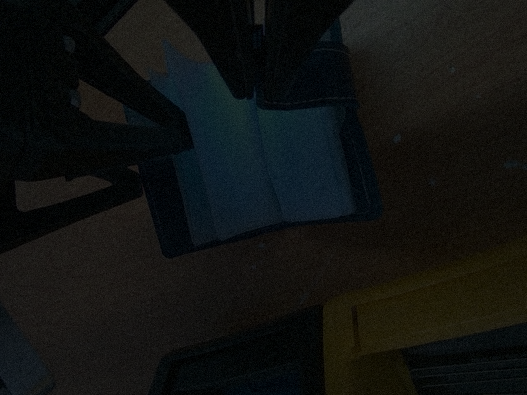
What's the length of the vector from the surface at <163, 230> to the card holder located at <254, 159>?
approximately 7.6 centimetres
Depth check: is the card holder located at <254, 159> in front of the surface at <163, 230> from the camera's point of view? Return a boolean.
true
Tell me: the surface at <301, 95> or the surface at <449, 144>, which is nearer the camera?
the surface at <301, 95>
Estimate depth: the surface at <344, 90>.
approximately 11.6 centimetres
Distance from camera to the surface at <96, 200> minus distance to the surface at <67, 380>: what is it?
approximately -15.0 centimetres
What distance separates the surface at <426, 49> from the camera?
approximately 15.2 centimetres
